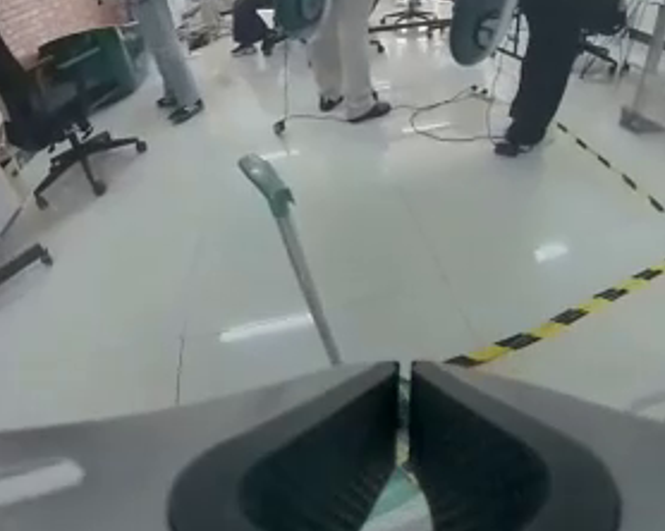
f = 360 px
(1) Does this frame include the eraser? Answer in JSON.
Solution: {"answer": false}
(2) Give the pixel coordinates of the teal broom handle. Answer in JSON.
Solution: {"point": [271, 187]}
